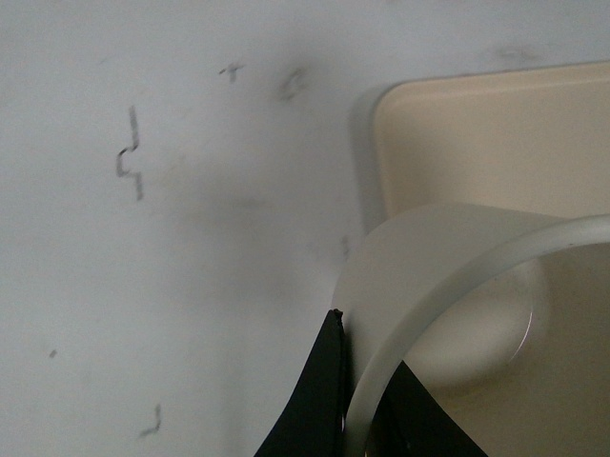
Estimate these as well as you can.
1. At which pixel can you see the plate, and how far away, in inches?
496,132, 10.5 inches
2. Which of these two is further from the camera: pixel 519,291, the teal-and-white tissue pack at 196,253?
not visible
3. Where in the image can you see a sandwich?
not in frame
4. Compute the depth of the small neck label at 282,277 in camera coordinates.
can't see any small neck label
